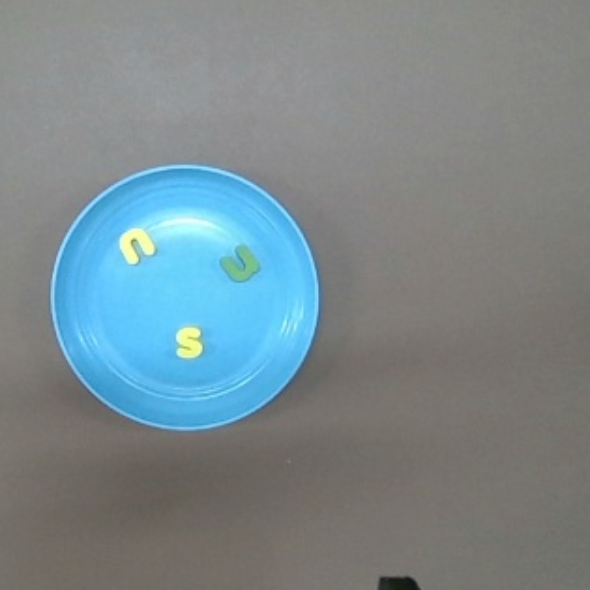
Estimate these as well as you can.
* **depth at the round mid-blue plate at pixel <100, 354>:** 55.1 centimetres
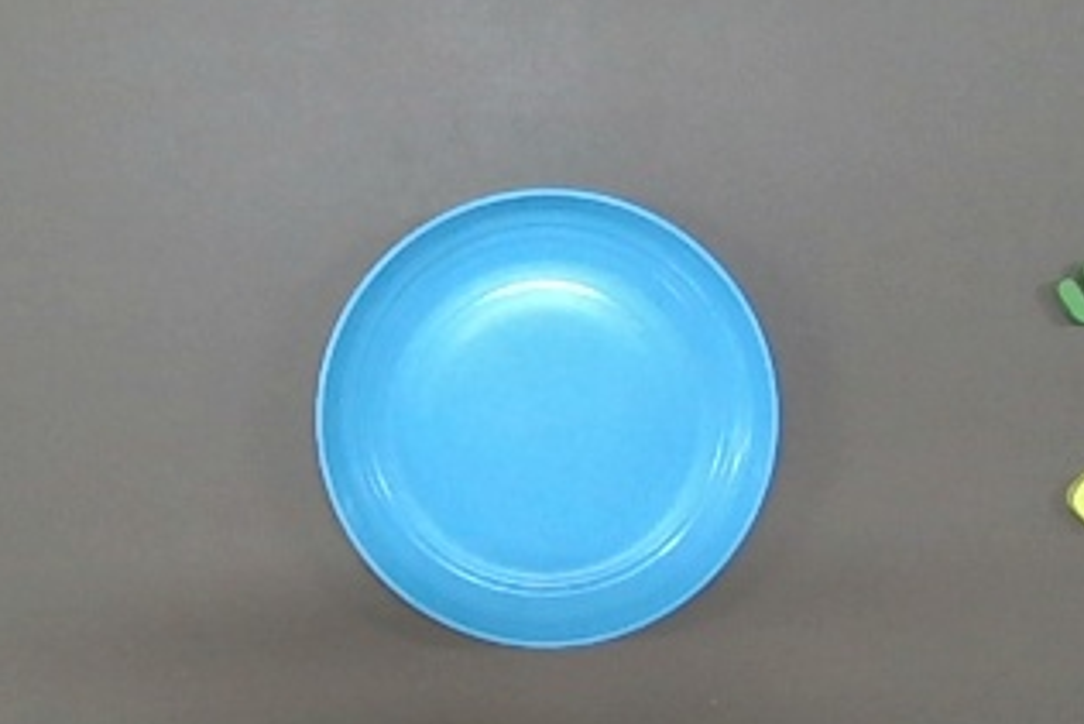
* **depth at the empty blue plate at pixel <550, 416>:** 58.7 centimetres
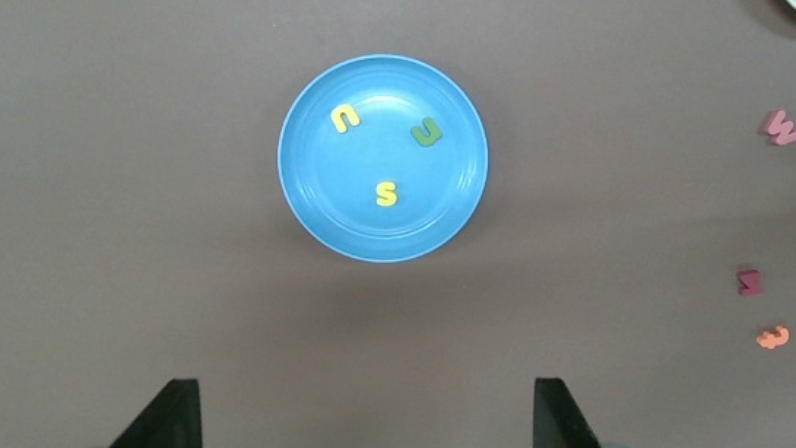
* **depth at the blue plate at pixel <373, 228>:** 55.7 centimetres
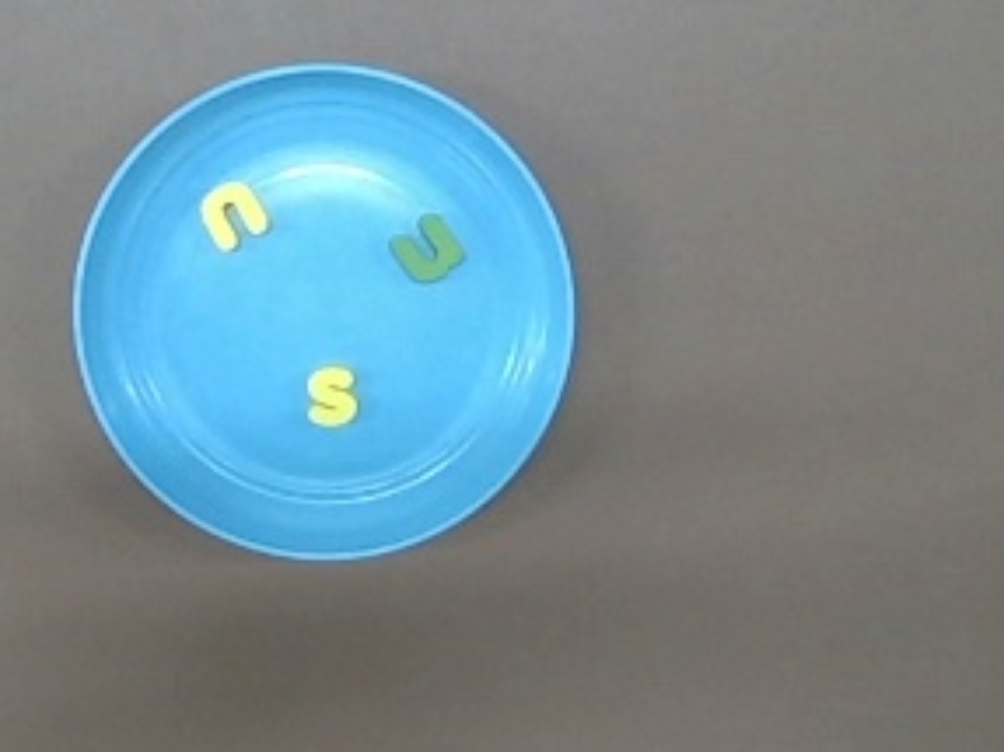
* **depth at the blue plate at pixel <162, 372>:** 55.1 centimetres
